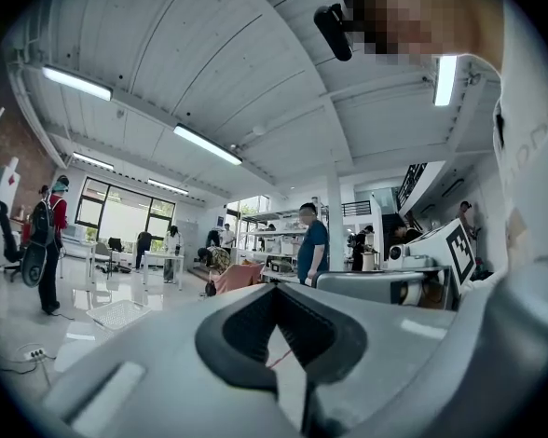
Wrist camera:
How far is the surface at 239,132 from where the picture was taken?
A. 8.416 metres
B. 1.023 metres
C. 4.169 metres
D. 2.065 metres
D
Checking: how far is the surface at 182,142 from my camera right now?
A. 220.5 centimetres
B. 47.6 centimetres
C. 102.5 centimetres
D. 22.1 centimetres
A
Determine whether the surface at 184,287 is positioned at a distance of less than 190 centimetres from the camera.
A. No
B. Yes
A
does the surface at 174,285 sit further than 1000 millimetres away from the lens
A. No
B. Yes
B
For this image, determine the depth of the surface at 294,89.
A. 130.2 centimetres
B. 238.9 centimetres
A
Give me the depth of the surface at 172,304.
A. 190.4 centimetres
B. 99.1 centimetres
A
